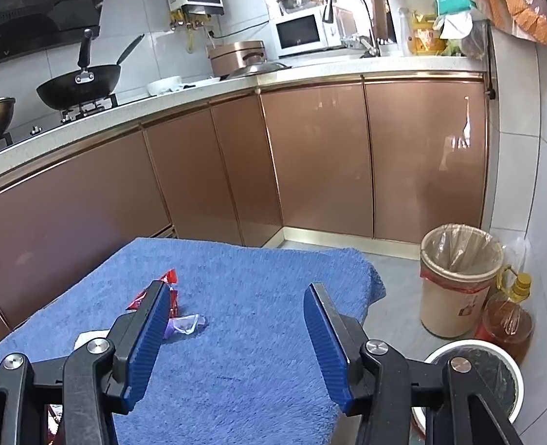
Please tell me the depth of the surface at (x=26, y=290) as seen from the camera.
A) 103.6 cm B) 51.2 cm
B) 51.2 cm
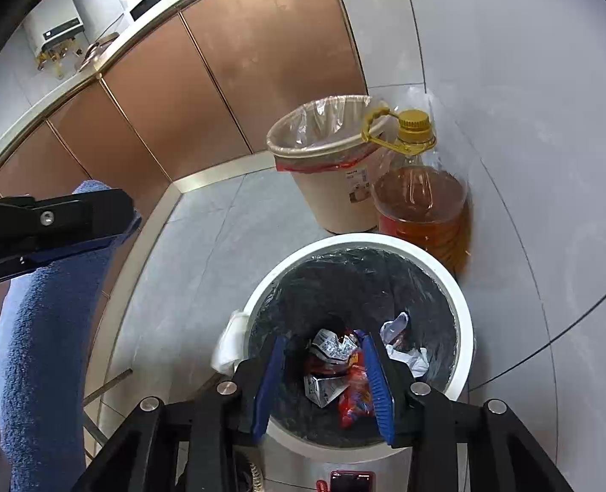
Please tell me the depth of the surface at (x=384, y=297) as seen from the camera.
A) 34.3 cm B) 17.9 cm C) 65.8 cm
A) 34.3 cm
